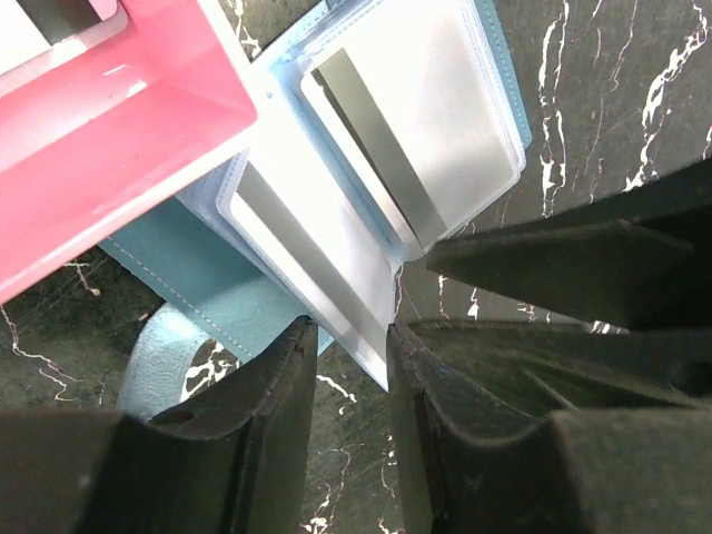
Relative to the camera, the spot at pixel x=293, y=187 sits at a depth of 5.6 inches.
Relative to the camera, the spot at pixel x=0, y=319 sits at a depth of 5.4 inches.
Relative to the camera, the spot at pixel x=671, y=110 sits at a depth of 11.5 inches.
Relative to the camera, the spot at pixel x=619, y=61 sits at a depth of 9.6 inches.
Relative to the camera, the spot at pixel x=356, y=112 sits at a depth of 6.1 inches.
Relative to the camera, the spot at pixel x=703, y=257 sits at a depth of 5.2 inches.
